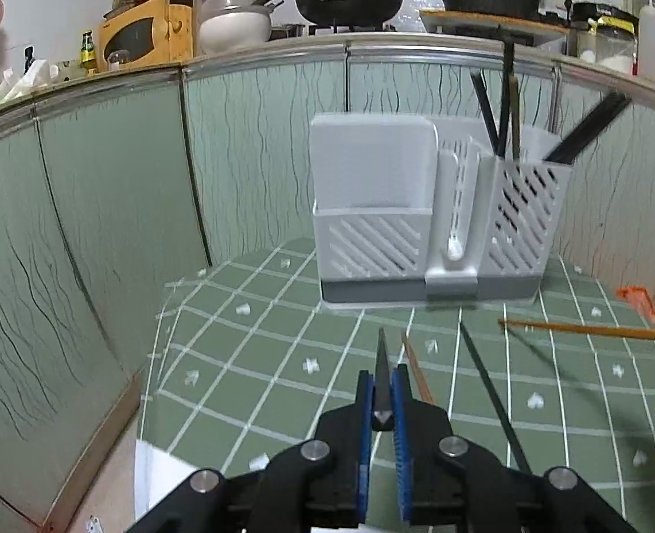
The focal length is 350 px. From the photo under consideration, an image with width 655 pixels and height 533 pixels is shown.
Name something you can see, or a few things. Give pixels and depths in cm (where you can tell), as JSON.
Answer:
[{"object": "green checked tablecloth", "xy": [276, 367], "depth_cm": 29.8}, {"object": "black chopstick", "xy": [380, 373]}, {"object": "grey utensil holder", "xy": [431, 218], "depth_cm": 29.8}]

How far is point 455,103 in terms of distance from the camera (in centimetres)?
65.5

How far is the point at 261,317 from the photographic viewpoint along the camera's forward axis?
0.357m

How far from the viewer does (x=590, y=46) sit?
55.6 cm

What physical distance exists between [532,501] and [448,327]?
0.929ft

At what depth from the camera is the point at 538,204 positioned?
0.927 feet

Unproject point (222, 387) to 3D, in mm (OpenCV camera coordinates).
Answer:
(-92, 101, 280)

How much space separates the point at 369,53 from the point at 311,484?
2.561ft

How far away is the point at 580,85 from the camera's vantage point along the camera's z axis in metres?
0.524

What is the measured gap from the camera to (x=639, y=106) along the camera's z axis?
1.585 feet

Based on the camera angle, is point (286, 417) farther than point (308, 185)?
No

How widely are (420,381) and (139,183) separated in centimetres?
77.5

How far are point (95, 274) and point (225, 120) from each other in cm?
48.2

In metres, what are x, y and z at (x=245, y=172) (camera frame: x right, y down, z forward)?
(-0.217, -0.245, 0.885)

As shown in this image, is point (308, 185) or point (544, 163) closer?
point (544, 163)

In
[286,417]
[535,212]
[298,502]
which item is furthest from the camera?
[535,212]

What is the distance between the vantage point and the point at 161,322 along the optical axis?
38.7cm

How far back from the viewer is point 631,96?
0.483 m
